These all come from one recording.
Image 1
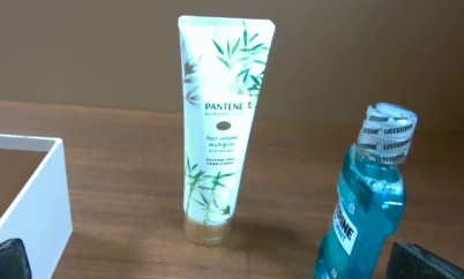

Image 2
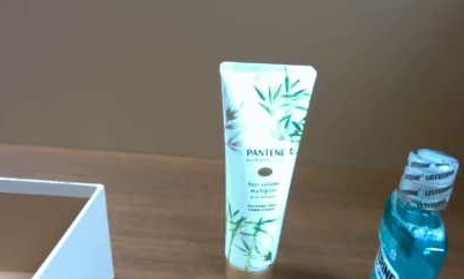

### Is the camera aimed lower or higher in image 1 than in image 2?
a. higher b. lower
b

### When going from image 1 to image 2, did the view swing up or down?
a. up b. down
a

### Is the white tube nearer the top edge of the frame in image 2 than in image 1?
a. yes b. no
b

